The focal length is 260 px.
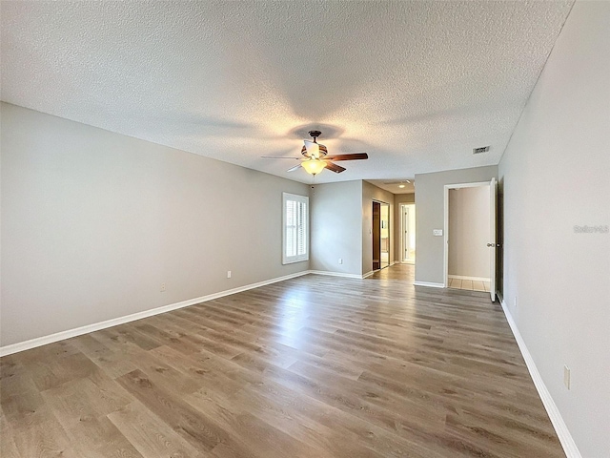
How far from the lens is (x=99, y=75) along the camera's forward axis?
216 cm

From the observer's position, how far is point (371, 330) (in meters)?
3.18

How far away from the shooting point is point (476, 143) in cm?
375

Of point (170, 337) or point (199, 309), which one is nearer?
point (170, 337)

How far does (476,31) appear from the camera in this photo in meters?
1.64

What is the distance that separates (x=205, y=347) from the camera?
2.76 meters

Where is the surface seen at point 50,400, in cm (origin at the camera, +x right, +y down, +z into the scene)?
(-187, 125, 192)

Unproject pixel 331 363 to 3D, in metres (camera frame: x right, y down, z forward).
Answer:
(0.24, 1.24, 2.42)

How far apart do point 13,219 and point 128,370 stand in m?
1.97

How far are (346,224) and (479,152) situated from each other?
331cm

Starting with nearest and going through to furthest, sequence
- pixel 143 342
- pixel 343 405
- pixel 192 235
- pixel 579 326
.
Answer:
pixel 579 326 < pixel 343 405 < pixel 143 342 < pixel 192 235

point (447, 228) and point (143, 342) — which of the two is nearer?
point (143, 342)

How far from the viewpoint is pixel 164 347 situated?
2762mm

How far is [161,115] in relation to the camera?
2.91m

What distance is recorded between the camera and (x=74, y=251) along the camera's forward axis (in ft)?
10.1

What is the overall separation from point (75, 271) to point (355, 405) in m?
3.36

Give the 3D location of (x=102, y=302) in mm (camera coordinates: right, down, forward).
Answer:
(-2543, 927, 3293)

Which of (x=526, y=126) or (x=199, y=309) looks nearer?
(x=526, y=126)

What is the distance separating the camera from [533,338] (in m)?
2.25

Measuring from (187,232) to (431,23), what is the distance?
13.1 feet

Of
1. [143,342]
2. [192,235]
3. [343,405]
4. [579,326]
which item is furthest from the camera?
[192,235]

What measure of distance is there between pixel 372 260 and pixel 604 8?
657cm

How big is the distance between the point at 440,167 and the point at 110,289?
229 inches
